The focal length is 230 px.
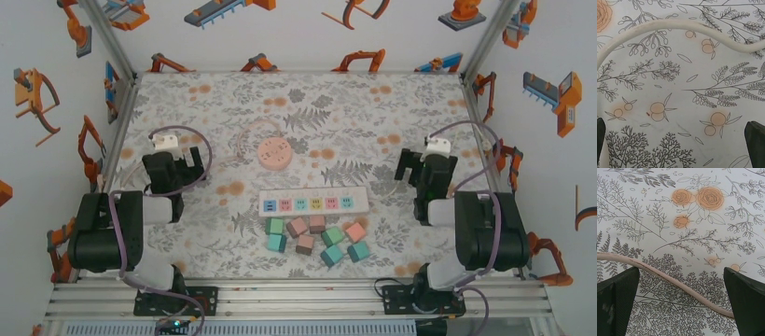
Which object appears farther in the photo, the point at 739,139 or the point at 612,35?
the point at 612,35

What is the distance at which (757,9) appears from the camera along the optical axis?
8.18 inches

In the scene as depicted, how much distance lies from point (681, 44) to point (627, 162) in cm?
10.4

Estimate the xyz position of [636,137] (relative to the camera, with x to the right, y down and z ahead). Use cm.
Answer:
(-3.4, 4.1, 16.7)

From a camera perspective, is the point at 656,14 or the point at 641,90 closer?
the point at 641,90

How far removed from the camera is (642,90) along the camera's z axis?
0.588ft

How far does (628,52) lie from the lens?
7.46 inches

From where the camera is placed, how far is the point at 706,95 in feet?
0.589

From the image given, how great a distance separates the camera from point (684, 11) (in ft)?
0.670

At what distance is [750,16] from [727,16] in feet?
0.068

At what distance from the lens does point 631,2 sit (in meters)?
0.205

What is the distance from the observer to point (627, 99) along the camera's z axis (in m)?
0.176

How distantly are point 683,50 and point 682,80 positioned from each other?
26 millimetres

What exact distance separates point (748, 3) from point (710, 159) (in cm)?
14.2

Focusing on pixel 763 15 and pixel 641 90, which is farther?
pixel 763 15

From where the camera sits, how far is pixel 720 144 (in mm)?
168

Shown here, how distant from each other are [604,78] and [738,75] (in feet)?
0.358

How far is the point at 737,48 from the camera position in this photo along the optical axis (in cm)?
19.4

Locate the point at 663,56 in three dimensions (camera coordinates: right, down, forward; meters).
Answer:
(-0.014, -0.023, 0.190)

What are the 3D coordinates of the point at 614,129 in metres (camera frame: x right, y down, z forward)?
(-0.050, 0.035, 0.168)

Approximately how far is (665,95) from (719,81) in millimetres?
45
